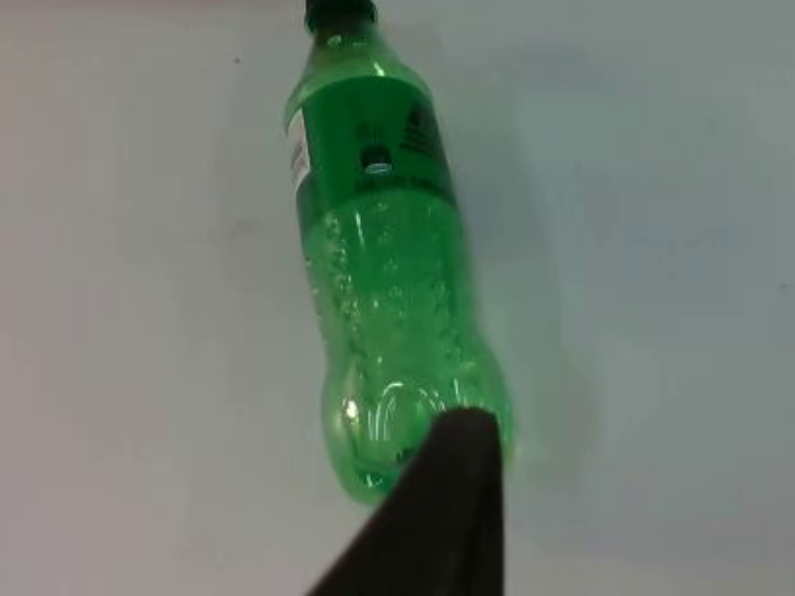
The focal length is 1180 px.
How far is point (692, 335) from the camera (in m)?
0.451
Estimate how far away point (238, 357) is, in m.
0.456
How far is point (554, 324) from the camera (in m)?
0.457
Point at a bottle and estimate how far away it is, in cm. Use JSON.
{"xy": [410, 357], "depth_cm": 37.1}
